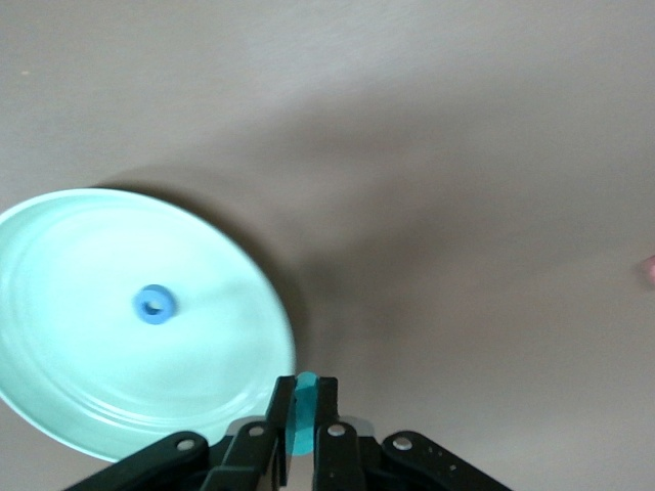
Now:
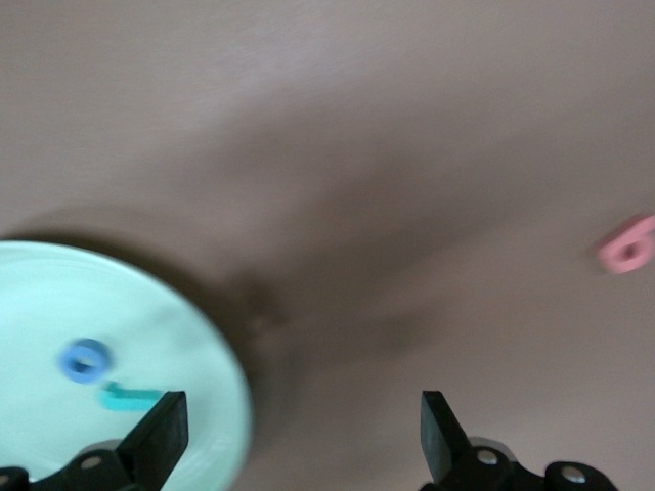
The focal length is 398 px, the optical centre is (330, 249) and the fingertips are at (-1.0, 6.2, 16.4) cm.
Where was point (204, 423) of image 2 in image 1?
[253, 374]
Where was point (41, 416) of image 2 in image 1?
[114, 349]
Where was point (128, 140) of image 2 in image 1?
[218, 110]
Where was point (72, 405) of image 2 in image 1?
[141, 343]
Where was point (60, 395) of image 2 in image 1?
[131, 332]
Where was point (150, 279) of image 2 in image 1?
[229, 241]
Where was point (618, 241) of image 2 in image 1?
out of view
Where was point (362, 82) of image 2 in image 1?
[439, 78]
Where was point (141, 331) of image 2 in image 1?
[210, 286]
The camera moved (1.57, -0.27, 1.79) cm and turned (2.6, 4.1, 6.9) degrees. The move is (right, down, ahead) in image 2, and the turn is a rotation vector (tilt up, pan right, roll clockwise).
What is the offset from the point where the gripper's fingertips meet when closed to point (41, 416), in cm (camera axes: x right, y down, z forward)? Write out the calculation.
In image 1: (114, 349)
Lens distortion: small
Without the rotation = (114, 349) rotated by (-2.6, -4.1, -6.9) degrees = (88, 402)
Parallax in x = 88 - 41 = 47 px
Pixels from centre = 88 - 330 = -242 px
Depth = (focal length * move right - pixels from centre * move ahead) / parallax = (398 * 1.57 - (-242) * 1.79) / 47 = (624.86 - (-433.18)) / 47 = 1058.04 / 47 = 22.5 cm
Right of the camera ~ -16.5 cm
Down from the camera ~ 9.6 cm
Offset = (right, down, depth) - fingertips = (-16.5, 9.6, 22.5) - (-1.0, 6.2, 16.4) = (-15.5, 3.4, 6.1) cm
If I closed now, would that point be between the fingertips? no
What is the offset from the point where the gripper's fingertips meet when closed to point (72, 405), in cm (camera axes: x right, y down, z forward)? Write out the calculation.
In image 1: (141, 343)
Lens distortion: small
Without the rotation = (141, 343) rotated by (-2.6, -4.1, -6.9) degrees = (117, 391)
Parallax in x = 117 - 72 = 45 px
Pixels from centre = 117 - 330 = -213 px
Depth = (focal length * move right - pixels from centre * move ahead) / parallax = (398 * 1.57 - (-213) * 1.79) / 45 = (624.86 - (-381.27)) / 45 = 1006.13 / 45 = 22.4 cm
Right of the camera ~ -14.7 cm
Down from the camera ~ 8.9 cm
Offset = (right, down, depth) - fingertips = (-14.7, 8.9, 22.4) - (-1.0, 6.2, 16.4) = (-13.7, 2.7, 6.0) cm
If I closed now, would that point be between the fingertips? no
